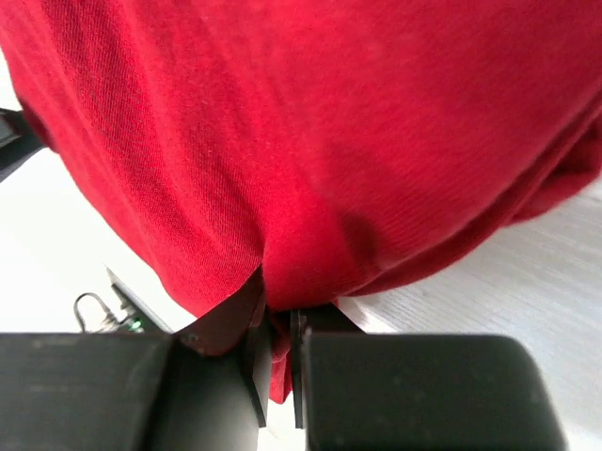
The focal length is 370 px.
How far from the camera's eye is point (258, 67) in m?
0.10

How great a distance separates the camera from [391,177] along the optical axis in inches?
3.59

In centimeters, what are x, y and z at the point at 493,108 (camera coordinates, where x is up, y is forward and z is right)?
(2.4, 7.0, 3.7)

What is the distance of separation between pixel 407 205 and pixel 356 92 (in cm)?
3.0

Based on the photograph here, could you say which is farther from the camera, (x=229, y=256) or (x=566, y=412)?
(x=229, y=256)

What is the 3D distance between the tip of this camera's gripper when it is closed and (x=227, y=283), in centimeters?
2.9

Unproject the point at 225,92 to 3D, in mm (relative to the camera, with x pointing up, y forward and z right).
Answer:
(44, 116, -24)

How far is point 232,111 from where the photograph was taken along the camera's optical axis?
11.9 centimetres

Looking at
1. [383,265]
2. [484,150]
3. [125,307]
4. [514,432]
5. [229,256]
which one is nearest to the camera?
[514,432]

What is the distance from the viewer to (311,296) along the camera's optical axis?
0.329 ft

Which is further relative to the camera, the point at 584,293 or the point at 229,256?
the point at 229,256

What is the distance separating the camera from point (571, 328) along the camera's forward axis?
0.302ft

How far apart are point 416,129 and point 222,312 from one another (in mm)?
64

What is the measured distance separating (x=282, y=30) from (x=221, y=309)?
72 millimetres

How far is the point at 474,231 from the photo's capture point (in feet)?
0.29

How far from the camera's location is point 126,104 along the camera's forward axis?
15.0 cm

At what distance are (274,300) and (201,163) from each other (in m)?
0.06

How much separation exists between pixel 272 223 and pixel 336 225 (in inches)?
1.16

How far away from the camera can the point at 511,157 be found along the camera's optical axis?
73mm

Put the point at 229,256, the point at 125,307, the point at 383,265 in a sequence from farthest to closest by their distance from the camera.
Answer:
the point at 125,307 > the point at 229,256 > the point at 383,265

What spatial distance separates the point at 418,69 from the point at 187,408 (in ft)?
0.24

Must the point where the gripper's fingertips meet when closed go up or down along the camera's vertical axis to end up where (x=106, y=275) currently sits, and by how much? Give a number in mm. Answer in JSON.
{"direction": "down", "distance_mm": 57}

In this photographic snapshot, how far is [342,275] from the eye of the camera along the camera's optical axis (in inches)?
4.01

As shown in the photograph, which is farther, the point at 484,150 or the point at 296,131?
the point at 296,131

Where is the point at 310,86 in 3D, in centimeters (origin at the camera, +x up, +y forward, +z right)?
(3.8, 9.6, 0.2)

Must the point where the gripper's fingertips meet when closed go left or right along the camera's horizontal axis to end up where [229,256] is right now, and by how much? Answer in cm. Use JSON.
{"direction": "left", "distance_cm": 2.3}

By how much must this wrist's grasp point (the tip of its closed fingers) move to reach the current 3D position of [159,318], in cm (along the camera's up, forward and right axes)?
(-9.5, 31.5, -17.3)
